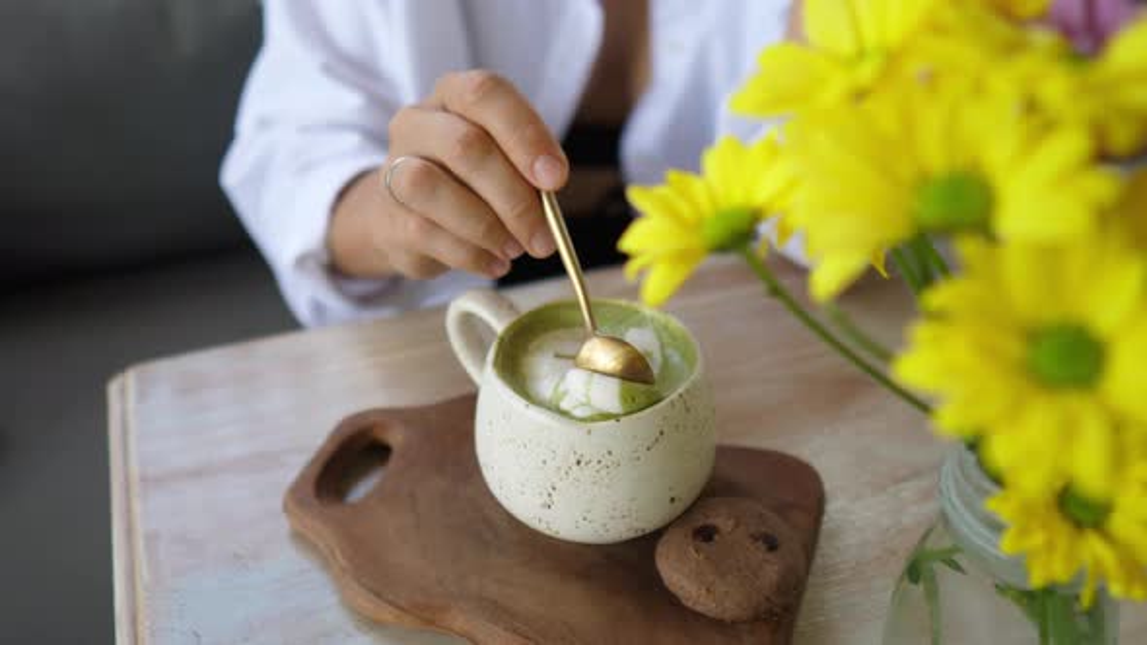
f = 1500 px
[INFO] distance from camera to point (556, 405): 0.576m
[INFO] distance from camera to the round cookie near (733, 560): 0.583m
[INFO] distance from camera to point (1124, 96): 0.361m
[INFO] distance from camera to the matcha latte near (584, 389): 0.570m
